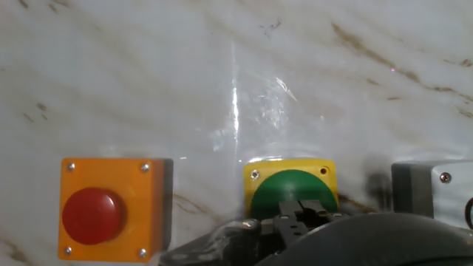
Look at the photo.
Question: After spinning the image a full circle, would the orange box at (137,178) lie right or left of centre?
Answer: left

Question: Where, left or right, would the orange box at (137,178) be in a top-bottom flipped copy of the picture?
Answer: left

